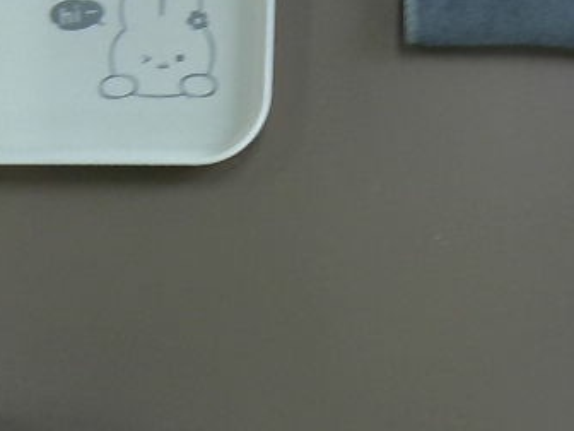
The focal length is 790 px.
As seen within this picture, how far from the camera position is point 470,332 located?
374mm

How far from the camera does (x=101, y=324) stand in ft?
1.324

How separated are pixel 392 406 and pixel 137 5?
24.1cm

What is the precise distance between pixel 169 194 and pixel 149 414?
0.111 m

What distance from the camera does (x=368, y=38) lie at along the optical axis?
39.8 cm

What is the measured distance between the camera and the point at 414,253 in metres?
0.383

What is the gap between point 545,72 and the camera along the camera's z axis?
0.383 meters

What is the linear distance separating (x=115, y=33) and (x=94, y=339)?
15.7 cm

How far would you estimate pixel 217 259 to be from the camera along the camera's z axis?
39.9 centimetres

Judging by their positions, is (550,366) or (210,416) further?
(210,416)

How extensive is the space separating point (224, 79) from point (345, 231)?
0.099 meters

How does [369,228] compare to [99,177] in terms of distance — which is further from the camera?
[99,177]

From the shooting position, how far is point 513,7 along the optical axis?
378 mm

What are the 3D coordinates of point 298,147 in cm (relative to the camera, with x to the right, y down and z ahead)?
(0.6, -3.4, 39.9)

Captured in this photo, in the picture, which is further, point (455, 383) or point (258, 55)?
point (258, 55)

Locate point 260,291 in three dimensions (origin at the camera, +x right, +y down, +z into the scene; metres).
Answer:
(-0.013, 0.038, 0.393)

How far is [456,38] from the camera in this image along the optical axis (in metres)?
0.380

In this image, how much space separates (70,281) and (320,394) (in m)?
0.139

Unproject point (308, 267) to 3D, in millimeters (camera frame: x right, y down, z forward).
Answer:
(11, 26, 391)

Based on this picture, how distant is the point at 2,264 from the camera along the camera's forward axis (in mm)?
415

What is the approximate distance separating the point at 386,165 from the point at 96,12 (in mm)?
171
